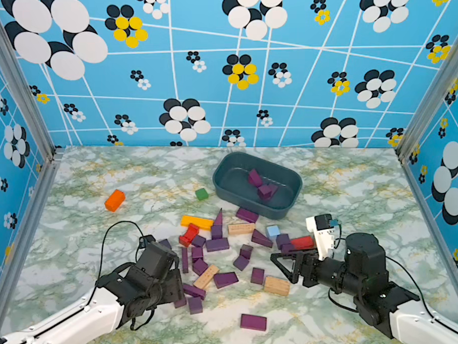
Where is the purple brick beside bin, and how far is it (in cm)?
(244, 214), 105.8 cm
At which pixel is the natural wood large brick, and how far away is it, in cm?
(272, 285), 90.5 cm
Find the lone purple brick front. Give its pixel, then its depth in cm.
(259, 323), 86.7 cm
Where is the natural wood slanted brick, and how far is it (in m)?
(202, 283), 0.926 m
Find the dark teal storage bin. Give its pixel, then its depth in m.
(263, 189), 1.084 m
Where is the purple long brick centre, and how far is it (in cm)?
(222, 280), 93.7 cm
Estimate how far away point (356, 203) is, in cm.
109.9
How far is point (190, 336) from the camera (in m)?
0.859
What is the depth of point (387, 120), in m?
1.176
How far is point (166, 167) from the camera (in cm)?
119.2
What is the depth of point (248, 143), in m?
1.260
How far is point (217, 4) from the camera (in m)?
0.904
